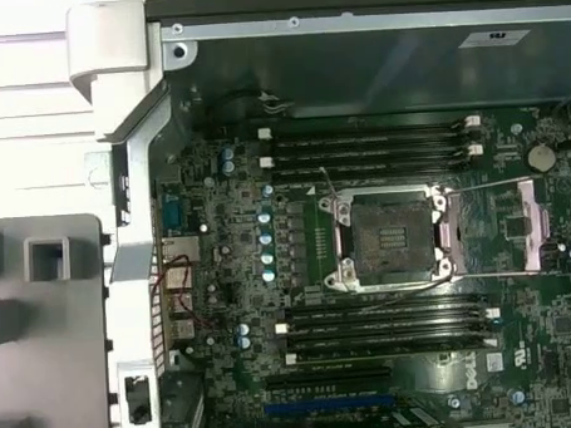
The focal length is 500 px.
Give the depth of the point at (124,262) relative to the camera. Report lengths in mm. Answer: Roughly 208 mm
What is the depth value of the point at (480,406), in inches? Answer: Roughly 14.1 in
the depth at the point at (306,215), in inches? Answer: Roughly 14.3 in
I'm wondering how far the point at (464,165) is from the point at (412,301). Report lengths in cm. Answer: Roughly 10.6 cm
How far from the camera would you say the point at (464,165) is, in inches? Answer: Roughly 14.6 in
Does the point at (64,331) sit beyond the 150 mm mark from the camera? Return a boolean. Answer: True
